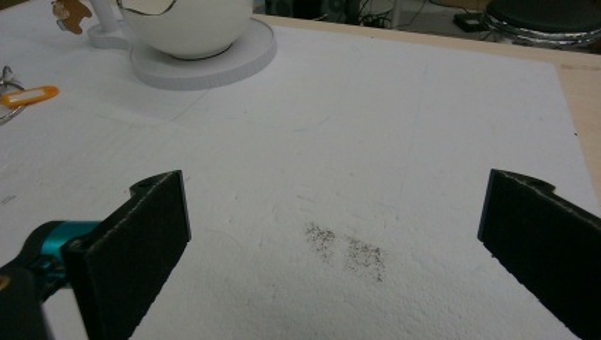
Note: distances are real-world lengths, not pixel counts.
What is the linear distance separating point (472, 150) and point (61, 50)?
48.5 cm

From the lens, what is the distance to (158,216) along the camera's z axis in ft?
0.246

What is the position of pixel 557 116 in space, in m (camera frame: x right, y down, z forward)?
(0.221, -0.045, 0.262)

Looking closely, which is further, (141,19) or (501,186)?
(141,19)

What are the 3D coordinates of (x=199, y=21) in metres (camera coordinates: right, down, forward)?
(-0.093, -0.135, 0.281)

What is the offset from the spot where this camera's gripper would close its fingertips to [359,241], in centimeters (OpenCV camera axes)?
(2.7, 3.7, 7.4)

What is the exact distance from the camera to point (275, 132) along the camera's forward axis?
26.1cm

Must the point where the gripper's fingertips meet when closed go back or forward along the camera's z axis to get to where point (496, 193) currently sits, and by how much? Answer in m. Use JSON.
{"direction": "back", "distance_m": 0.026}

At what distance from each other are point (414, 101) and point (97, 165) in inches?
10.86

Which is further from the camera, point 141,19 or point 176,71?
point 176,71

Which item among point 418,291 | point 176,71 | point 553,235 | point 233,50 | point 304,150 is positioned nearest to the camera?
point 553,235

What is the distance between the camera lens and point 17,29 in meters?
0.446

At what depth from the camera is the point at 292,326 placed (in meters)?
0.154

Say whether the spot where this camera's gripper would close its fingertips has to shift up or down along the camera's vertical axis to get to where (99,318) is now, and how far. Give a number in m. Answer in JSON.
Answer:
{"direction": "down", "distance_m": 0.020}

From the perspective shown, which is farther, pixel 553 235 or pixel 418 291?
pixel 418 291

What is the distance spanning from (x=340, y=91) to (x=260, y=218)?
0.161 meters

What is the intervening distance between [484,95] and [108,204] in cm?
32.9

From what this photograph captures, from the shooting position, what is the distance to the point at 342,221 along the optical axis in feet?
0.645

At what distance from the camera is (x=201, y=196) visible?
0.707ft

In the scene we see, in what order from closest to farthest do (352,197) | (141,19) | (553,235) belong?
(553,235), (352,197), (141,19)

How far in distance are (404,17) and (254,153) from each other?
2157 millimetres

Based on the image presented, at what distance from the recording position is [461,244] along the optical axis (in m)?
0.183

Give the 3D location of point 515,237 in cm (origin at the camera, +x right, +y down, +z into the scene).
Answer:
(5.7, 1.8, 8.1)

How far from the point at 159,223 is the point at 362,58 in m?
0.319

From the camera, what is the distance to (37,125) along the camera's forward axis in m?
0.281

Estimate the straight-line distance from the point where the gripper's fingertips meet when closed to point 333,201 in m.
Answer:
0.098

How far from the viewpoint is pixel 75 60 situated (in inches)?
14.59
